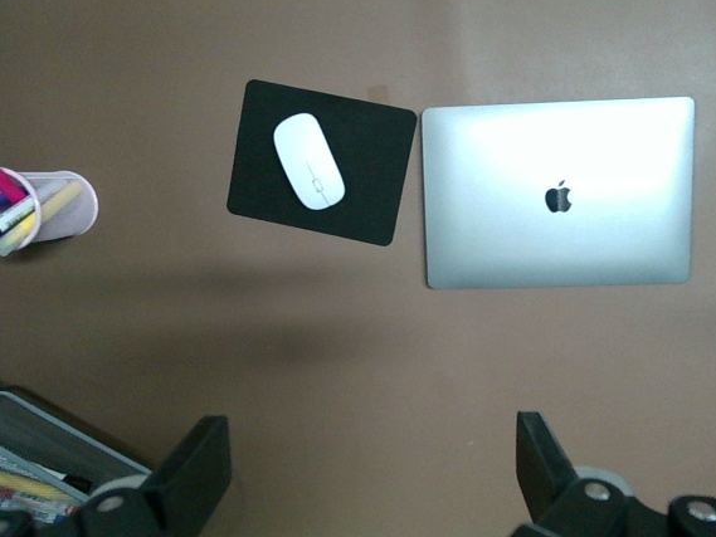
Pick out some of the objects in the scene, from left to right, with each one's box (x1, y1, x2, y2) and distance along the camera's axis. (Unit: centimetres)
1. white pen holder: [0, 167, 98, 257]; 56.1 cm
2. yellow marker: [0, 180, 83, 257]; 46.6 cm
3. pink marker: [0, 170, 28, 204]; 47.5 cm
4. yellow marker: [0, 472, 78, 503]; 58.9 cm
5. black mouse pad: [228, 80, 417, 245]; 57.0 cm
6. white computer mouse: [273, 113, 345, 210]; 55.6 cm
7. silver laptop: [422, 97, 695, 289]; 55.5 cm

